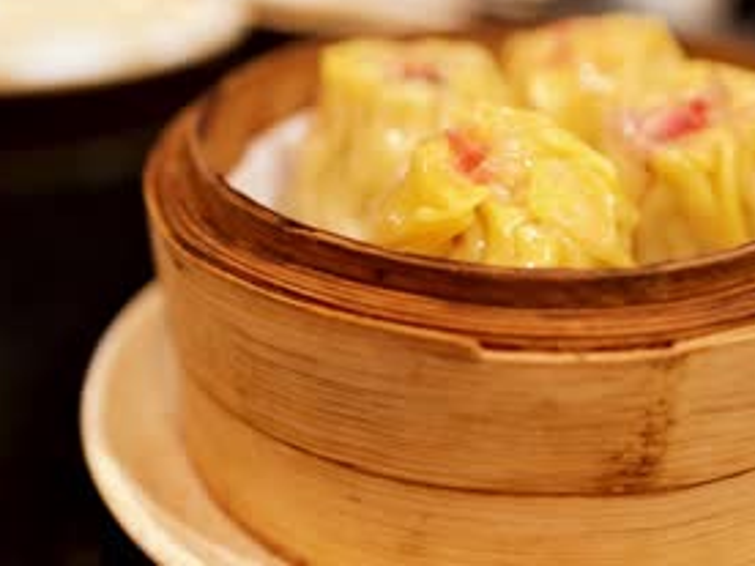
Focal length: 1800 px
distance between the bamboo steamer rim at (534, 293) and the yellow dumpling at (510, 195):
41mm.
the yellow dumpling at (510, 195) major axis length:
47mm.
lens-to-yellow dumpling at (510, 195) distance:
354mm.
